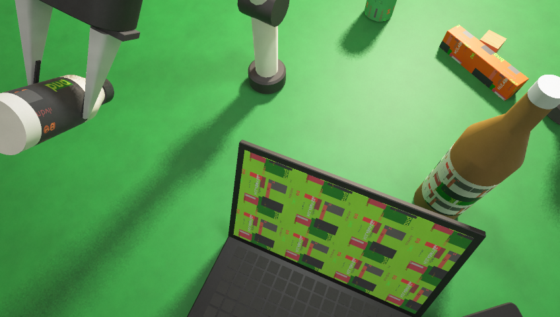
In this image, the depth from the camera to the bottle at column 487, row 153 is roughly 16.7 inches.
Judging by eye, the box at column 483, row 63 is 28.2 inches from the camera.
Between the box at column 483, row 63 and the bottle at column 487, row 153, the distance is 15.0 inches.
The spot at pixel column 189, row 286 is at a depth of 21.6 inches.
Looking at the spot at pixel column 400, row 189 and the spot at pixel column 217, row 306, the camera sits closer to the spot at pixel column 217, row 306.
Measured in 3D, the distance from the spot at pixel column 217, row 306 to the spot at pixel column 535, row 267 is 19.4 inches.
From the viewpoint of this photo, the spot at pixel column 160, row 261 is 22.3 inches away.
